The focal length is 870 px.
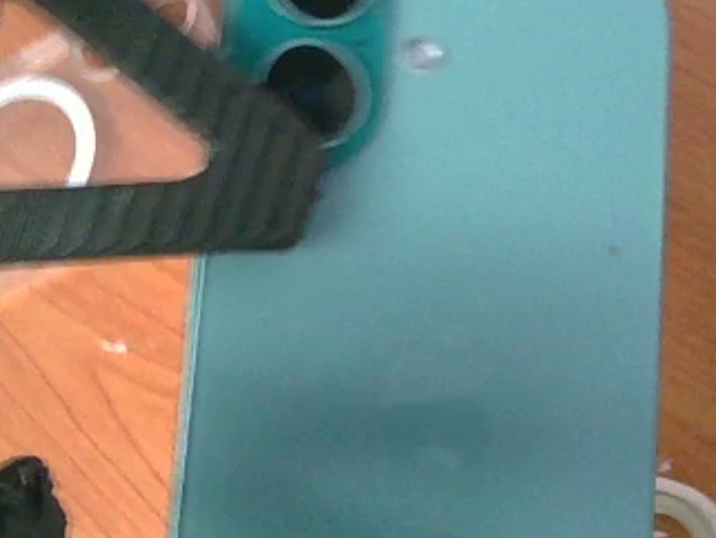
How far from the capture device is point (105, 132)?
0.27m

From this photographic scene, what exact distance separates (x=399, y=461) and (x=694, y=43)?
0.18m

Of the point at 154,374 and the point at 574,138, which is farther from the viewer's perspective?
the point at 154,374

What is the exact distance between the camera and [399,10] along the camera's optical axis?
4.71 inches

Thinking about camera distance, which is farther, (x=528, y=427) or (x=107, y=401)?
(x=107, y=401)

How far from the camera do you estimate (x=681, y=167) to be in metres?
0.23

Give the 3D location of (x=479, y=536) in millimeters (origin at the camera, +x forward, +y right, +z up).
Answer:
(120, 17, -36)

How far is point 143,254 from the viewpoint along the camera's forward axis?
109 millimetres

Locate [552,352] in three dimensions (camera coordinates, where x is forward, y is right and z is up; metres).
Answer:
(0.123, 0.028, -0.012)

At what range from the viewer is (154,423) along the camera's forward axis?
254 mm

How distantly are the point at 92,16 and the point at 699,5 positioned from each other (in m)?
0.20

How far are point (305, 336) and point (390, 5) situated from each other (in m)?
0.05

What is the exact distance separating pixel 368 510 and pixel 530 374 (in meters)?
0.03

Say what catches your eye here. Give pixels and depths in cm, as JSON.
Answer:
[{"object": "teal phone", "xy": [414, 412], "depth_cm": 11.8}]

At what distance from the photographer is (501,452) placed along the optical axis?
121mm

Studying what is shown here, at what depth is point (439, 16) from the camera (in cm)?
12.0

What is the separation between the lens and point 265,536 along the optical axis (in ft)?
0.38
